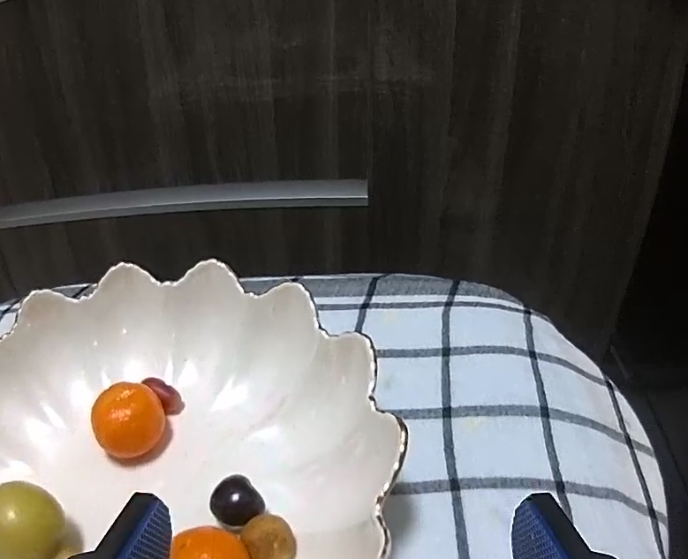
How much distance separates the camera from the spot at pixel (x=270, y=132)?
67.6cm.

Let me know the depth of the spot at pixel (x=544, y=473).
28.2cm.

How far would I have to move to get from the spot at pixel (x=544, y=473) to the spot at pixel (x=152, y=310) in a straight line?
26.5cm.

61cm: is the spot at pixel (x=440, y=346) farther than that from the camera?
No.

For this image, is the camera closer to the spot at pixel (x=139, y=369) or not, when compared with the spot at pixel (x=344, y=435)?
No.

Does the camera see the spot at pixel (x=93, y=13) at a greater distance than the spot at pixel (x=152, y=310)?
Yes.

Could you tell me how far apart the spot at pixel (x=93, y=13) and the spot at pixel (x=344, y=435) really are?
60.0cm.

